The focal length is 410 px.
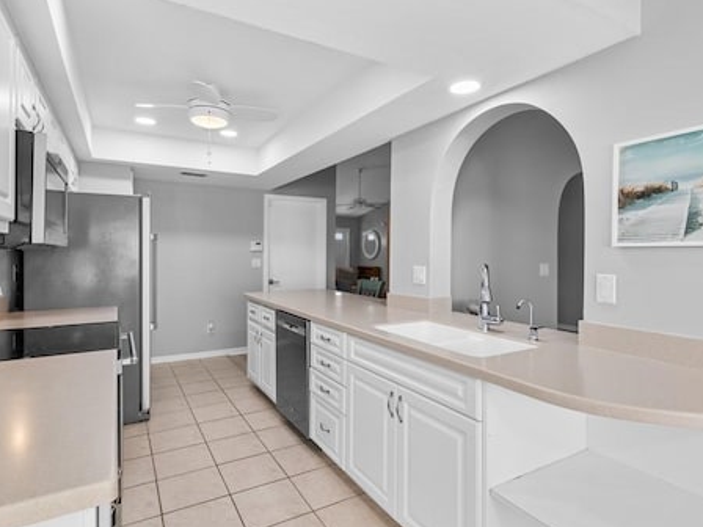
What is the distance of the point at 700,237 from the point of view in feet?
4.78

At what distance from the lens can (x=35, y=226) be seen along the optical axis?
1.50 m

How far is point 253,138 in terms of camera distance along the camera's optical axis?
13.0 feet

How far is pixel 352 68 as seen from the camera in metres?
2.52

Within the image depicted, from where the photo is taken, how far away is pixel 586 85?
181 cm

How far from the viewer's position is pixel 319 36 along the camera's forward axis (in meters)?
1.64

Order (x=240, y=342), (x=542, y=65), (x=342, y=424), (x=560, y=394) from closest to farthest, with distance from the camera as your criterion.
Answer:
(x=560, y=394), (x=542, y=65), (x=342, y=424), (x=240, y=342)

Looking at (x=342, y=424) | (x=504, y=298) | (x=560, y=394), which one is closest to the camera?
(x=560, y=394)

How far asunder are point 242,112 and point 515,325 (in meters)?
2.17

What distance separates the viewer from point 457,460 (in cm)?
152

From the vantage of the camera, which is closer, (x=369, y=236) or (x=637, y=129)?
(x=637, y=129)

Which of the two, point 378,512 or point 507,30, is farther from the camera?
point 378,512

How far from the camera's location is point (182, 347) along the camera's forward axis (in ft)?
15.7

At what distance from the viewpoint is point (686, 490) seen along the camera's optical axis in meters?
1.48

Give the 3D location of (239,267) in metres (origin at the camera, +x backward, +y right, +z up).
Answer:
(-5.11, -1.42, -0.05)

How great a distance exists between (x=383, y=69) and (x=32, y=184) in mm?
1811

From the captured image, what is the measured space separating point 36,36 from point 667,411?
8.44 feet

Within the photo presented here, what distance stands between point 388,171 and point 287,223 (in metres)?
1.46

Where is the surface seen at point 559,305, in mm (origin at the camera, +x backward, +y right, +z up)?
(-4344, 2144, -432)

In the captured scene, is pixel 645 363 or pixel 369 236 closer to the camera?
pixel 645 363

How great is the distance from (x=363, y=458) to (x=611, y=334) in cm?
126

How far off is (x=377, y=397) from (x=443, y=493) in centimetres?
50

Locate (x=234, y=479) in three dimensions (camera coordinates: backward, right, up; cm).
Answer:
(-229, -66, -122)
